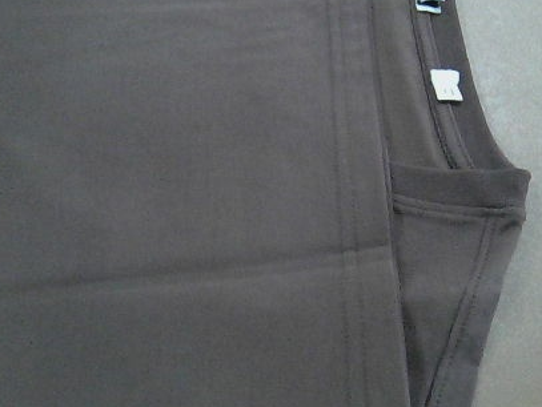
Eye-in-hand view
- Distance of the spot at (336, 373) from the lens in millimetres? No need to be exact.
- ~228 mm
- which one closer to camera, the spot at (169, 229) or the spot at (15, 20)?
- the spot at (169, 229)
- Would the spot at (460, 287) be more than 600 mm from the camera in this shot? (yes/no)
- no
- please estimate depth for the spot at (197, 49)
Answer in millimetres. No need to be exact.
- ~318 mm
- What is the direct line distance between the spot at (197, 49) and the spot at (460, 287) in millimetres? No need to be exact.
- ~176 mm
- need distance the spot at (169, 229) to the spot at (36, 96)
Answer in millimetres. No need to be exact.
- ~105 mm
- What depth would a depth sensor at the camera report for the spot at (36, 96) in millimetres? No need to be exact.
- ~310 mm
